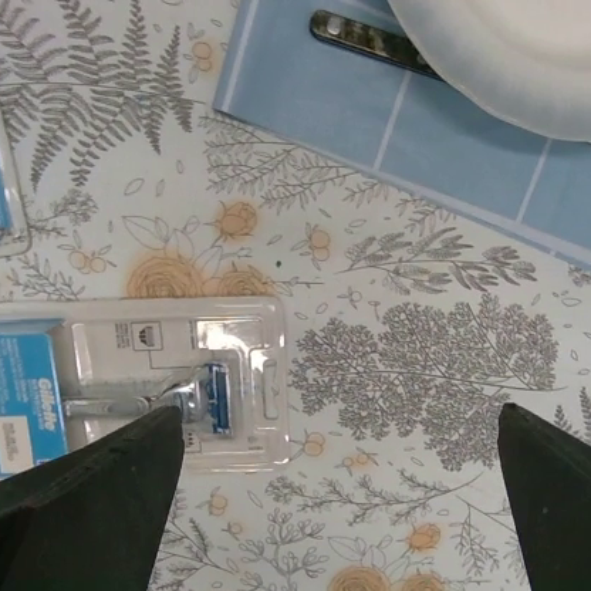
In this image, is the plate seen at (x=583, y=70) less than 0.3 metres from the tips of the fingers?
yes
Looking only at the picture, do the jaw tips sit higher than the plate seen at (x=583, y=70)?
no
